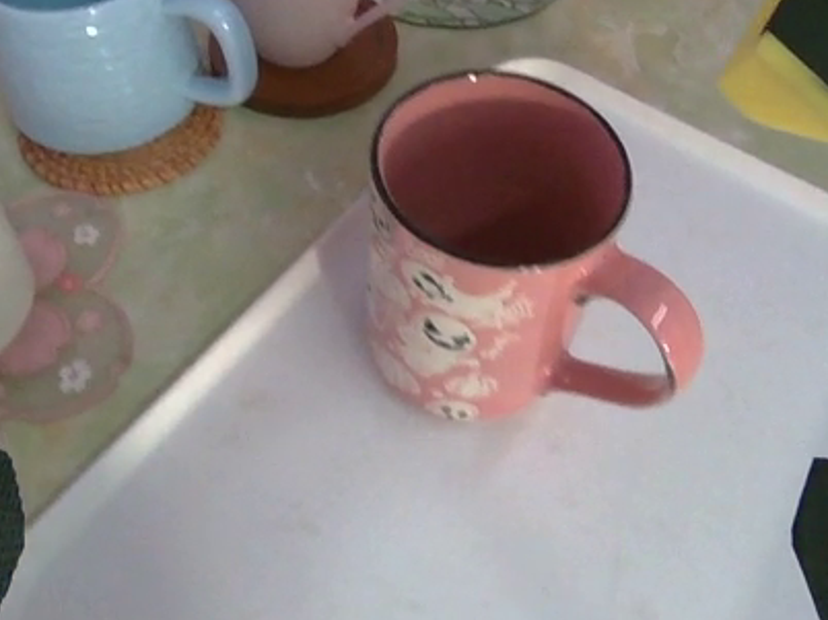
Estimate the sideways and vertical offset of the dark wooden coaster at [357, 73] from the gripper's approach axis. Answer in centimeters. left by 3.0 cm, down by 9.2 cm
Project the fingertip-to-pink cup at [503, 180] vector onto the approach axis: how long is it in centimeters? approximately 21.4 cm
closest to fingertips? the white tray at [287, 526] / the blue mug the white tray
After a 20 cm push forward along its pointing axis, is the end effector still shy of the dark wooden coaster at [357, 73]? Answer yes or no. yes
